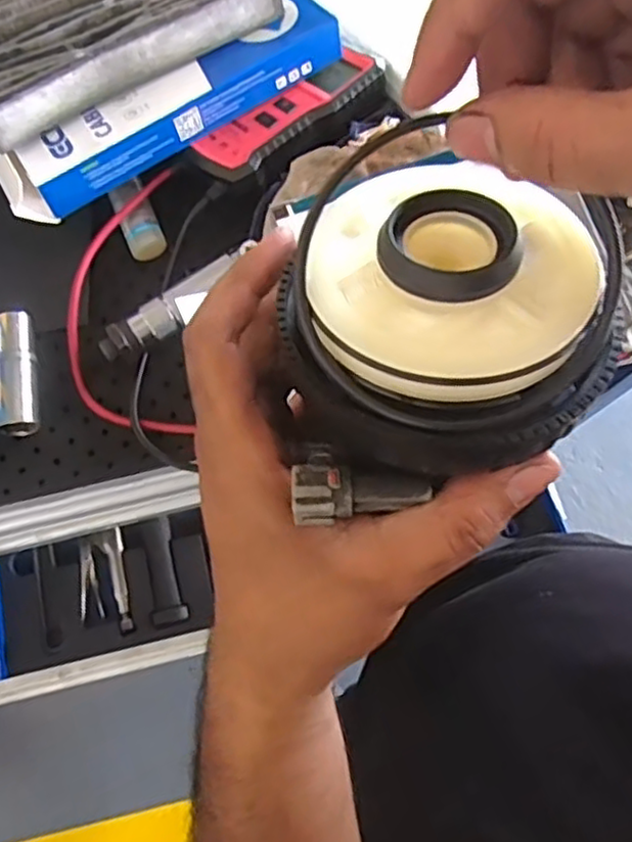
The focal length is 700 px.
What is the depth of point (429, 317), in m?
0.179
